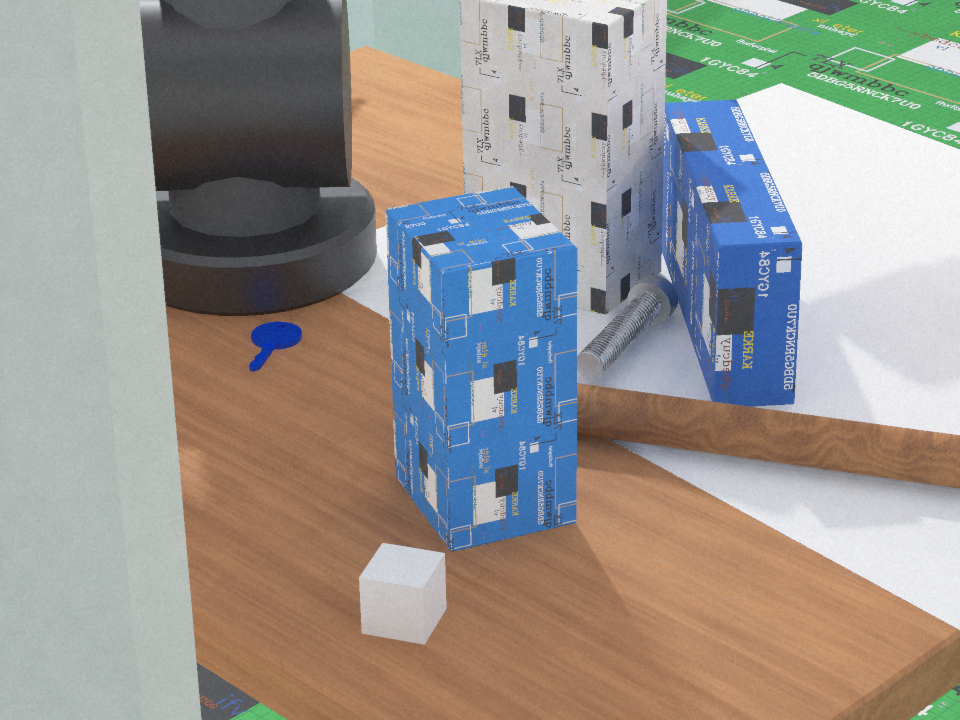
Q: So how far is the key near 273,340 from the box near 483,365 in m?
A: 0.24 m
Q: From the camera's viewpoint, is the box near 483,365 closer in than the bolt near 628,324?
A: yes
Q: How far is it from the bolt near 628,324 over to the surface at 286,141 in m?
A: 0.20 m
